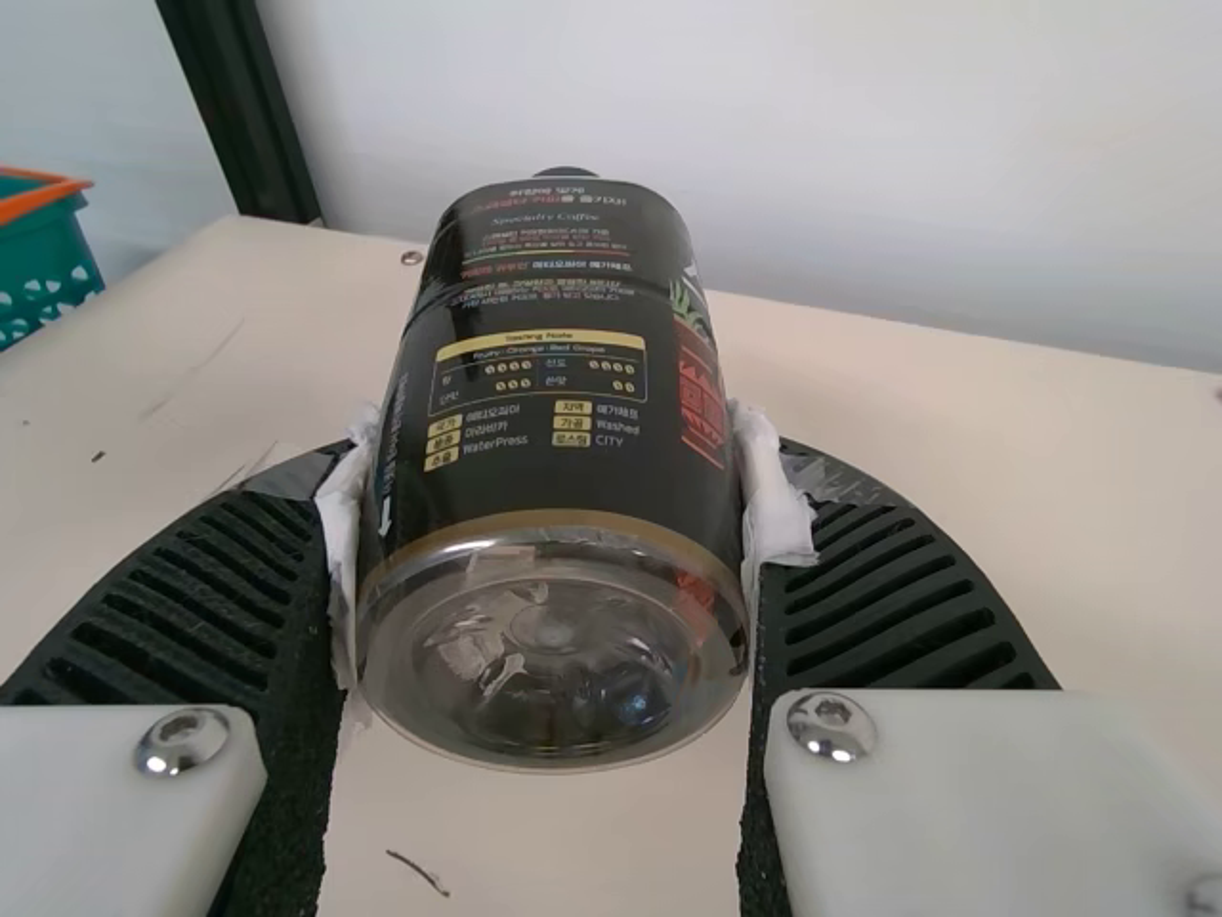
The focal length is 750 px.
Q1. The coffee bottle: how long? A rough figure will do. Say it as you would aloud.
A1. Four inches

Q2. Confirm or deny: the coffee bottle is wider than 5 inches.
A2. No

